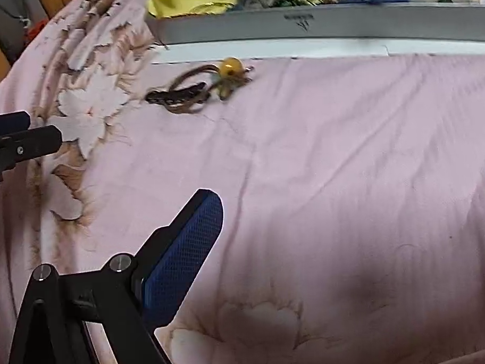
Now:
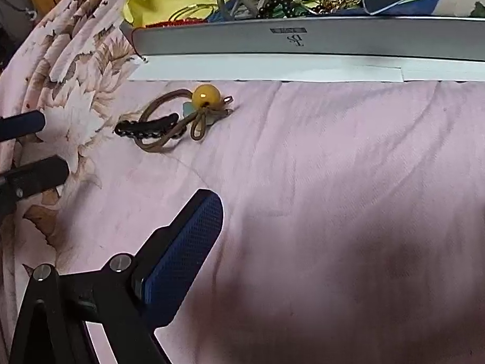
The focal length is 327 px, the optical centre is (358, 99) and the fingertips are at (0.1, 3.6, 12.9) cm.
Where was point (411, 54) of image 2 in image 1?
[395, 35]
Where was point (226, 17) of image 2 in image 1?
[242, 11]
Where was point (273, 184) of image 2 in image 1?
[289, 125]
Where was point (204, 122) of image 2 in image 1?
[229, 87]
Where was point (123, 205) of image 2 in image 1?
[154, 154]
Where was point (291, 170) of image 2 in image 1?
[304, 115]
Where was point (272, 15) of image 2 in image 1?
[283, 7]
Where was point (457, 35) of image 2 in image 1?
[429, 19]
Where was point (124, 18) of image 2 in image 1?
[147, 12]
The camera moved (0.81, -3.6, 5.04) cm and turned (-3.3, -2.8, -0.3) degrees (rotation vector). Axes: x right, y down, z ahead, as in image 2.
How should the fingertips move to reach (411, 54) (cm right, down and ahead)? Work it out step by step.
In image 1: (395, 35)
Lens distortion: small
With the camera's turn undone = (395, 35) rotated by (3.3, 2.8, 0.3) degrees = (412, 15)
Disparity in y = 15 - 54 = -39 px
Pixels from centre = 15 - 99 = -84 px
Depth = (focal length · move down - pixels from centre · move ahead) / disparity = (327 · (-3.6) - (-84) · 5.04) / (-39) = (-1177.2 - (-423.36)) / (-39) = -753.84 / (-39) = 19.3 cm
Right of the camera = (x - centre x) · depth / focal length = (411 - 358) · 19.3 / 327 = 3.1 cm
Down from the camera = (y - centre y) · depth / focal length = (54 - 99) · 19.3 / 327 = -2.7 cm
Offset = (right, down, depth) - fingertips = (3.1, -2.7, 19.3) - (0.1, 3.6, 12.9) = (3.0, -6.3, 6.4) cm
Between the fingers? no
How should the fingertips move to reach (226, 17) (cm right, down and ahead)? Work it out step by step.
In image 1: (242, 11)
Lens distortion: significant, but it mostly cancels in the depth
With the camera's turn undone = (242, 11) rotated by (3.3, 2.8, 0.3) degrees = (258, -9)
Disparity in x = 258 - 226 = 32 px
Pixels from centre = 258 - 358 = -100 px
Depth = (focal length · move right - pixels from centre · move ahead) / disparity = (327 · 0.81 - (-100) · 5.04) / 32 = (264.87 - (-504)) / 32 = 768.87 / 32 = 24.0 cm
Right of the camera ≈ -10.5 cm
Down from the camera ≈ -6.5 cm
Offset = (right, down, depth) - fingertips = (-10.5, -6.5, 24.0) - (0.1, 3.6, 12.9) = (-10.6, -10.1, 11.1) cm
Between the fingers? no
